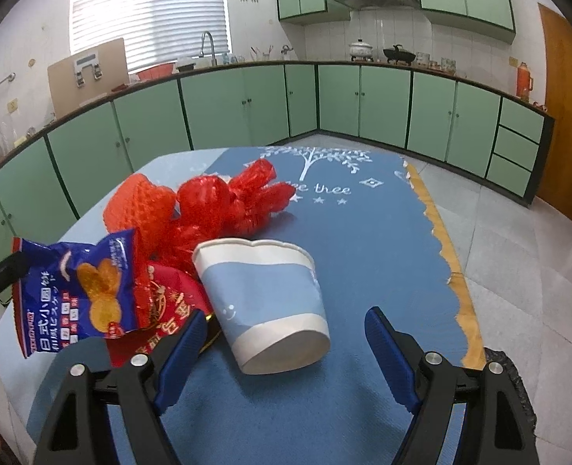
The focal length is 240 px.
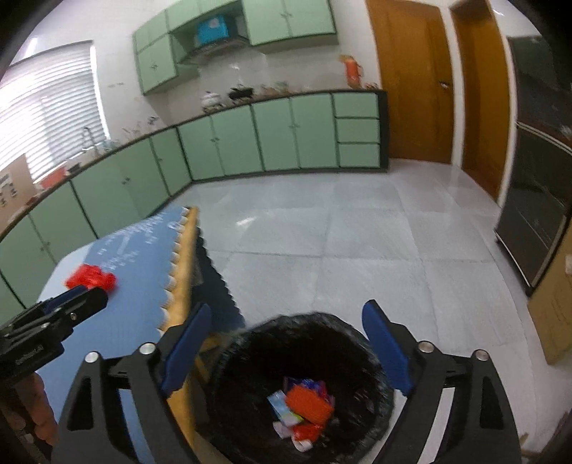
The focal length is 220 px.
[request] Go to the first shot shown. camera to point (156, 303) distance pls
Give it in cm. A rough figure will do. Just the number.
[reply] 13
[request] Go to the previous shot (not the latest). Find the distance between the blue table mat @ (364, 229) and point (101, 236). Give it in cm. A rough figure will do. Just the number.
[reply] 33
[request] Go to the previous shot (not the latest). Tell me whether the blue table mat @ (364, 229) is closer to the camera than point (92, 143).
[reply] yes
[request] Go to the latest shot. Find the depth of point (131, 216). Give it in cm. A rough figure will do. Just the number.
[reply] 157
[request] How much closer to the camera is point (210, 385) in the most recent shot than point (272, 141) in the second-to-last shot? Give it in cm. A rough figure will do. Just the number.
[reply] 160
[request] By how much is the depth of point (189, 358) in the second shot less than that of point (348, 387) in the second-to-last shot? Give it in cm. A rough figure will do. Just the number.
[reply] 3
